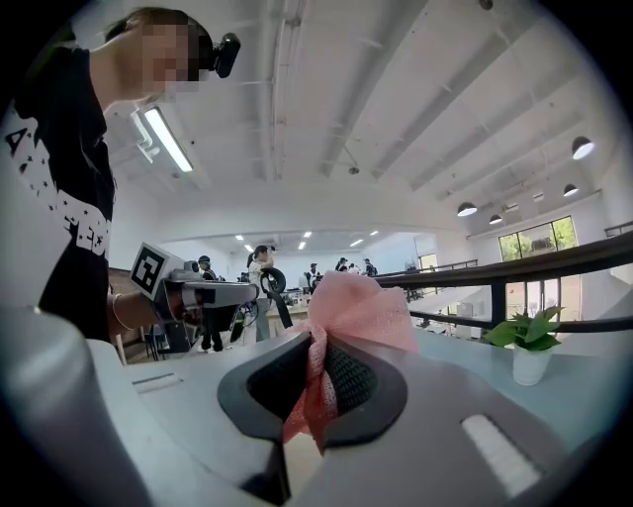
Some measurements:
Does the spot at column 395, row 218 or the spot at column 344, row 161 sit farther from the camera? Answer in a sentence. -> Ranking the spot at column 395, row 218 and the spot at column 344, row 161 by depth, the farther comes out as the spot at column 395, row 218.
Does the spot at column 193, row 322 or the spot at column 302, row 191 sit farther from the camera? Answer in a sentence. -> Ranking the spot at column 193, row 322 and the spot at column 302, row 191 by depth, the farther comes out as the spot at column 302, row 191.
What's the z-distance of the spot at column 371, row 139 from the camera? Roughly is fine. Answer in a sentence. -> By my estimate, the spot at column 371, row 139 is 2.6 m from the camera.
